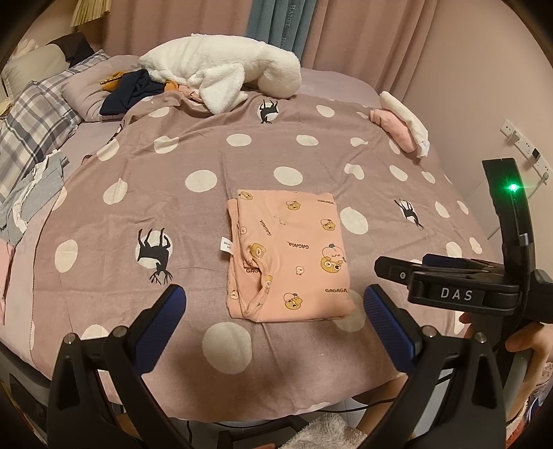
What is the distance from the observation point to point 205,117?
1.773 feet

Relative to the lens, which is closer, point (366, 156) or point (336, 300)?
point (336, 300)

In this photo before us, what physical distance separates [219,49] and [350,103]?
1.786ft

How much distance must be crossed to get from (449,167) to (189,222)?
4.694 feet

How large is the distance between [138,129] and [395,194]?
2.261 ft

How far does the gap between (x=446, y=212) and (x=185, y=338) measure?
713mm

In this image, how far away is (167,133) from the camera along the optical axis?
456 millimetres

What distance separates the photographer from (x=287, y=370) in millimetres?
216

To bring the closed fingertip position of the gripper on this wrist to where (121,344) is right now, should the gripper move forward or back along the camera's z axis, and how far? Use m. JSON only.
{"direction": "back", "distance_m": 0.076}

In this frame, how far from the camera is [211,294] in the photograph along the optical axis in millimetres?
257

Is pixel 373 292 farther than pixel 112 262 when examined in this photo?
No

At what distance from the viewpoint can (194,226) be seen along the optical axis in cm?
31.9

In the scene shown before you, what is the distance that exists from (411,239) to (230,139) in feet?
1.611

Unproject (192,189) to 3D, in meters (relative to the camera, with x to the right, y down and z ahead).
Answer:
(-0.158, -0.069, 0.373)

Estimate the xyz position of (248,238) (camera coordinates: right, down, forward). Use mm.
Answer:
(-37, 16, 269)

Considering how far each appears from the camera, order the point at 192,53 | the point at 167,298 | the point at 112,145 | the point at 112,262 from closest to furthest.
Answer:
the point at 167,298, the point at 112,262, the point at 112,145, the point at 192,53

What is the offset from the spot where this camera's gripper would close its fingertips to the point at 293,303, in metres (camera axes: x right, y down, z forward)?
(0.021, 0.061, 0.122)

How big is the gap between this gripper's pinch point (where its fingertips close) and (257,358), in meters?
0.154

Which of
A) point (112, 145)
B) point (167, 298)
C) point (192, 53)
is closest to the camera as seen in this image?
point (167, 298)

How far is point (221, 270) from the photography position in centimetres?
28.0

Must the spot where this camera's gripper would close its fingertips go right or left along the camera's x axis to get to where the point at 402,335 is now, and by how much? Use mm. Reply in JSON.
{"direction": "right", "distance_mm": 51}

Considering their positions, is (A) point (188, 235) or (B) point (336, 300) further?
(A) point (188, 235)

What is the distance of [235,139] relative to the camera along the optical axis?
1.638ft

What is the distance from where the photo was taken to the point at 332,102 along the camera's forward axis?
66.5cm

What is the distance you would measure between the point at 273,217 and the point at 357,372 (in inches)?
10.42

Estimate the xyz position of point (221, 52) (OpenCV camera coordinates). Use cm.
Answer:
(-16.3, -50.7, 45.0)

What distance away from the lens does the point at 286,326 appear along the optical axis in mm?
250
